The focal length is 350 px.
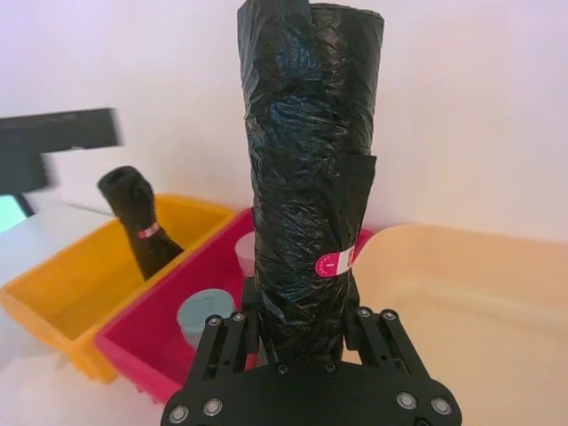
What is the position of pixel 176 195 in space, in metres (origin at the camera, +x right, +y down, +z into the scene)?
(-0.171, -0.027, 0.545)

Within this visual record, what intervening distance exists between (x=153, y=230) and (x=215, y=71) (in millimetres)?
200

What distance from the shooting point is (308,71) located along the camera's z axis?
0.338 feet

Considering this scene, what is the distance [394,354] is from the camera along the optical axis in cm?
13.8

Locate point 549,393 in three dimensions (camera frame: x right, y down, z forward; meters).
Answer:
(0.212, 0.145, 0.278)

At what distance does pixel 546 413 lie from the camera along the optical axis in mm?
267

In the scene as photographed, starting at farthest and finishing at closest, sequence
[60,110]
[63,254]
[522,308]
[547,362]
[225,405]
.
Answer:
[60,110] > [63,254] > [522,308] > [547,362] > [225,405]

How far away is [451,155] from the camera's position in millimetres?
317

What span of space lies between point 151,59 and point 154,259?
0.250 meters

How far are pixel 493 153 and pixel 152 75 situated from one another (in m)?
0.399

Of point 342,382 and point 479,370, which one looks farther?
point 479,370

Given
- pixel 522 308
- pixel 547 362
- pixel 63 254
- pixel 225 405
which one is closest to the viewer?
pixel 225 405

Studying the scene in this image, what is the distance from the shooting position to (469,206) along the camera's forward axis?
1.099ft

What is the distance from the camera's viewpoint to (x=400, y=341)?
140 mm

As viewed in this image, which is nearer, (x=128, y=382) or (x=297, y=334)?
(x=297, y=334)

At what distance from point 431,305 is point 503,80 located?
22.5cm

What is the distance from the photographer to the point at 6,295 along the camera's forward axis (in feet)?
1.264

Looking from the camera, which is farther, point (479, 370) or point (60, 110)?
point (60, 110)

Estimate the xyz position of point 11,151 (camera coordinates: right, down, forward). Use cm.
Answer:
(-15.8, -3.6, 20.0)

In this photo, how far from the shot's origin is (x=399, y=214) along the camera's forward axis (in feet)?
1.248

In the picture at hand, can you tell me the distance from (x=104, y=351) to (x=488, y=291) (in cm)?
37.4

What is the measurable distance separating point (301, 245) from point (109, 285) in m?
0.443

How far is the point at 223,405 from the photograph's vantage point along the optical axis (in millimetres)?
102
